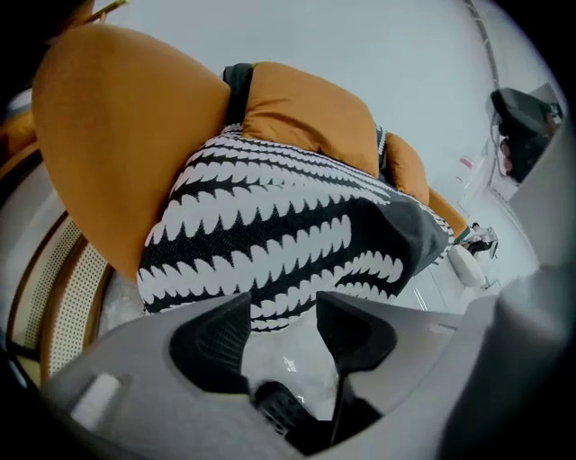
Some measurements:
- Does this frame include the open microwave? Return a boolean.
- False
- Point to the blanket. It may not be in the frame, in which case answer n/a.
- (271, 234)
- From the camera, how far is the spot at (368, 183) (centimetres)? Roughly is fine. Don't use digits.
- Thirty-five centimetres.
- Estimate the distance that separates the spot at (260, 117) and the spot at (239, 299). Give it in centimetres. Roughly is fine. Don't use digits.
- Forty centimetres.
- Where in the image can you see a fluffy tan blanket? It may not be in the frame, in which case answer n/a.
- n/a
